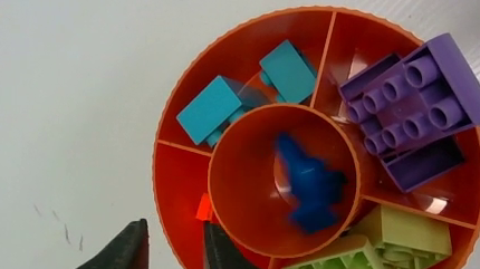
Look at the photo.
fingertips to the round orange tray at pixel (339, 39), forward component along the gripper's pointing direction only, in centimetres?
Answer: It's 8.9 cm.
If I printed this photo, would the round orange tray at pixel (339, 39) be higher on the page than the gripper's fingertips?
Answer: Yes.
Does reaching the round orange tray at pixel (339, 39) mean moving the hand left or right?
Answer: From what I can see, right.
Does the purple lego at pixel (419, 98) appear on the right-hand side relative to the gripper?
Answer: Yes.
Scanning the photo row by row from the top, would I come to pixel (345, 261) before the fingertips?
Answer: No.
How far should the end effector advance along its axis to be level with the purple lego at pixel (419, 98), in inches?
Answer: I'd say 1.5 in.
